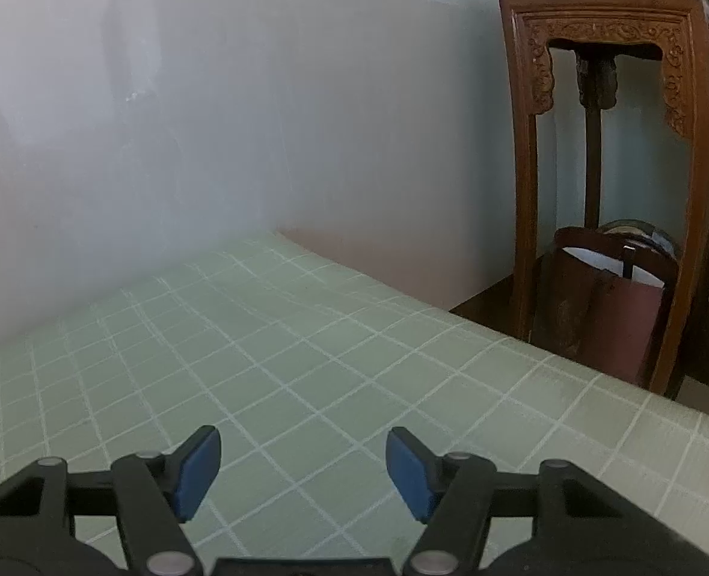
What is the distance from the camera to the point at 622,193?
85.6cm

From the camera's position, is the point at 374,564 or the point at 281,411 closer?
the point at 374,564

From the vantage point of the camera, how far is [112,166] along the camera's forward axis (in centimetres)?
41.2

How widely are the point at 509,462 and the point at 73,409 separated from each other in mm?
275

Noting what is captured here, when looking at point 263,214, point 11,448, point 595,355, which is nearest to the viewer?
point 11,448

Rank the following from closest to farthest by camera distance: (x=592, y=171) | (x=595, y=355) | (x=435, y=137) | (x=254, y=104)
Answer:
(x=254, y=104) → (x=595, y=355) → (x=435, y=137) → (x=592, y=171)

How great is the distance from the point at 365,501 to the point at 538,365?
13.2 cm

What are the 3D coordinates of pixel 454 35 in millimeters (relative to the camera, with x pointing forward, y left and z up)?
(665, -178, 429)

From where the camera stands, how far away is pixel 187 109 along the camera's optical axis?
44.7 centimetres

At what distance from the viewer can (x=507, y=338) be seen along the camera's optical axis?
0.28m

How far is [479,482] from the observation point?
80 millimetres

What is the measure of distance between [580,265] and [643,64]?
1.738ft

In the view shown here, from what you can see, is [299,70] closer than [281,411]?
No

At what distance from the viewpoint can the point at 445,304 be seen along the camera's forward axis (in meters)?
0.80

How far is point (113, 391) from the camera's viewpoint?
27.1 cm

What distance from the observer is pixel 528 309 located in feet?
2.38

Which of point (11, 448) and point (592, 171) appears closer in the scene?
point (11, 448)

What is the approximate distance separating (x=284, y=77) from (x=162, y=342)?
36.1 cm

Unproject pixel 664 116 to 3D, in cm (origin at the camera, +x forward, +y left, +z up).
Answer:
(71.1, -64.3, 36.5)

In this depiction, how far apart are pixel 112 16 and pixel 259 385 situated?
1.361 ft

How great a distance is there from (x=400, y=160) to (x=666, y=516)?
0.59 m

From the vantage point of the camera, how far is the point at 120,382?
0.925 feet

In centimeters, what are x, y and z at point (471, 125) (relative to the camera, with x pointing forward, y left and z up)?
(74.0, -21.0, 28.8)
